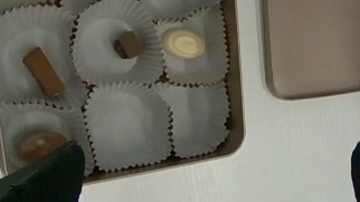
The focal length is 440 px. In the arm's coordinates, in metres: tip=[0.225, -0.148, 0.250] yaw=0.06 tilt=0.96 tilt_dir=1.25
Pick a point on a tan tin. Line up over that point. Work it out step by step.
Tan tin: pixel (237, 129)
Where the gripper would land: (90, 116)
Offset right in the picture ≈ 0.119 m
Offset up in the picture ≈ -0.013 m
Picture right, in the arm's axes = (cos(yaw), sin(yaw)) = (cos(0.06), sin(0.06)) = (0.998, 0.060)
Picture up, in the arm's axes = (-sin(yaw), cos(yaw)) = (-0.060, 0.998)
Move = offset right · picture right + offset up · picture up = 0.119 · (0.998, 0.060) + (-0.013) · (-0.060, 0.998) = (0.120, -0.006) m
Goal = tip + move = (0.225, -0.148) + (0.120, -0.006) = (0.345, -0.154) m
Distance to move = √(0.120² + (-0.006)²) = 0.120 m
Lined up before the move (within 0.02 m)? 0.120 ≥ 0.02, so no
